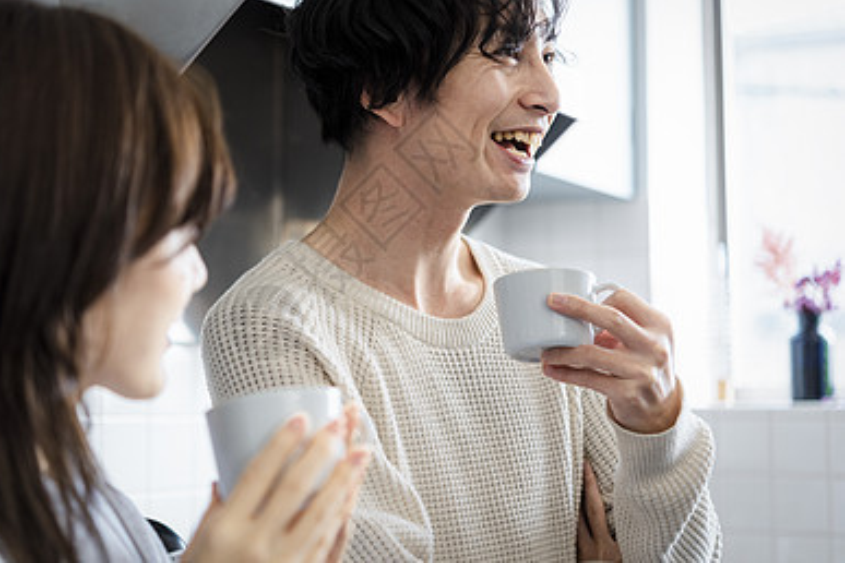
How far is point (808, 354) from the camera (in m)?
3.00
